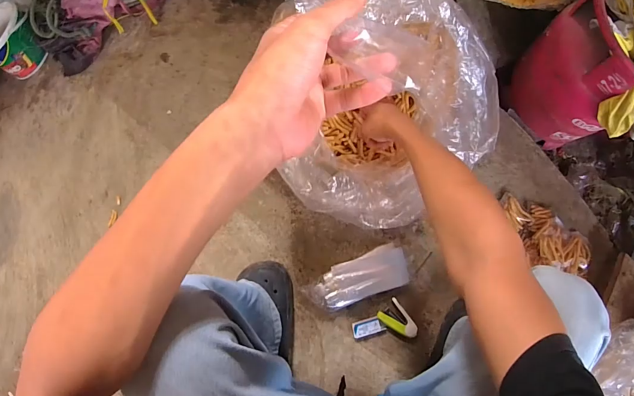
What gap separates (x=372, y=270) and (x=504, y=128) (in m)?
0.433

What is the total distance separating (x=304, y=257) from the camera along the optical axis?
71.5 centimetres

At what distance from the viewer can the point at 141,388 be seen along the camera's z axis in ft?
0.716

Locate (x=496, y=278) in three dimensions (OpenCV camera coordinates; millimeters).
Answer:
(148, 65, 270)

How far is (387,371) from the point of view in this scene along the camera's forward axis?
680mm

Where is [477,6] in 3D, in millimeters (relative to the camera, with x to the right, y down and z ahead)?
(352, -396, 649)

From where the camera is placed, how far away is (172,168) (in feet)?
0.661

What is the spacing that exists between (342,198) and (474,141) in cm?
22.5

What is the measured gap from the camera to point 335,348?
693mm

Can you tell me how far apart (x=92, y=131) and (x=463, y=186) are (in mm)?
812

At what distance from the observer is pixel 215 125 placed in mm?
201

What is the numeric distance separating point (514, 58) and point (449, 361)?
71.3cm

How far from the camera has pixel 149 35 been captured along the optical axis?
78.0 cm

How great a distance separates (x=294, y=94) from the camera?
0.210 m

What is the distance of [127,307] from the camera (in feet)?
0.629

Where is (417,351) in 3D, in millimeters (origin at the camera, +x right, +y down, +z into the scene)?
(215, 316, 698)

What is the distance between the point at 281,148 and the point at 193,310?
0.432 feet

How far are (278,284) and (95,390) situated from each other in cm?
47.0
